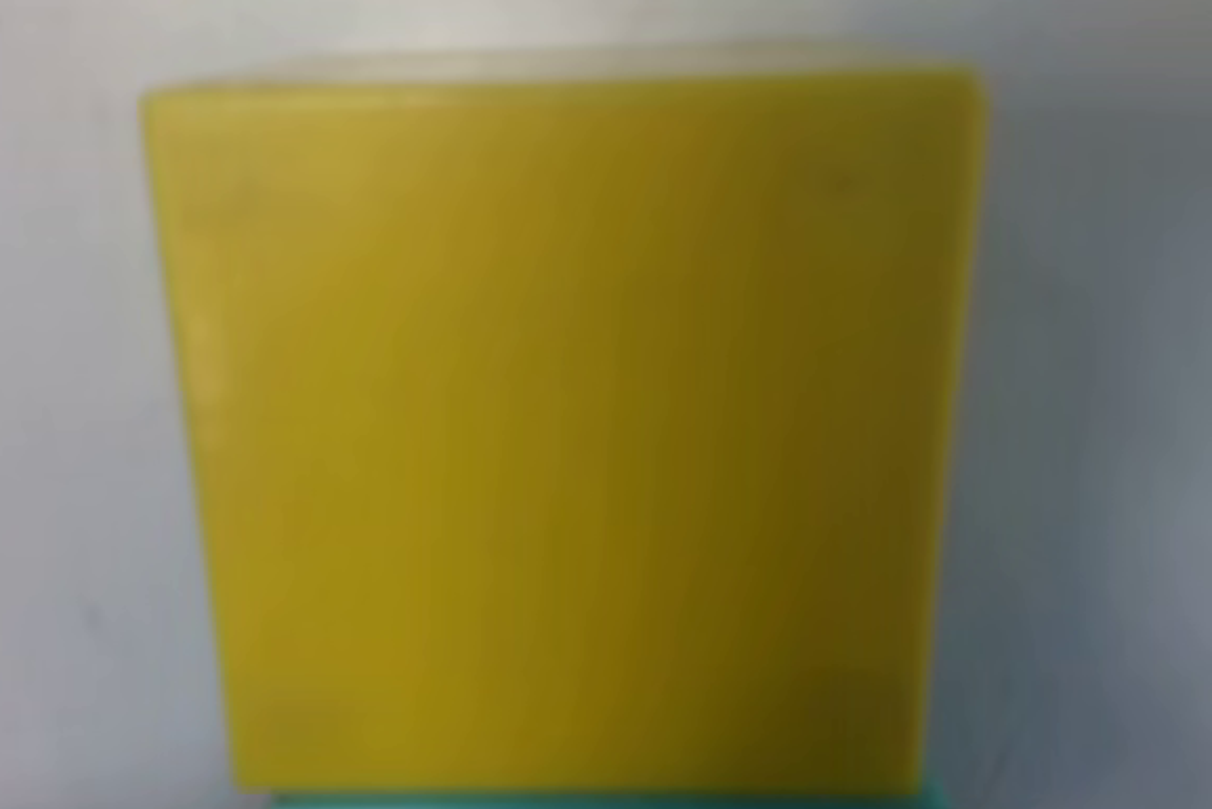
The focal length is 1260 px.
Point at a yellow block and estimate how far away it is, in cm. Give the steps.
Location: (570, 345)
Edge pixels: (190, 421), (948, 421)
Size in pixels = 948 - 190 = 758 px
Physical size ≈ 4.3 cm
Depth = focal length * physical size / size in pixels = 1260 * 4.3 / 758 = 7.1 cm
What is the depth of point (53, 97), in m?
0.10
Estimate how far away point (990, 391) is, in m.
0.10
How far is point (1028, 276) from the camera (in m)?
0.10
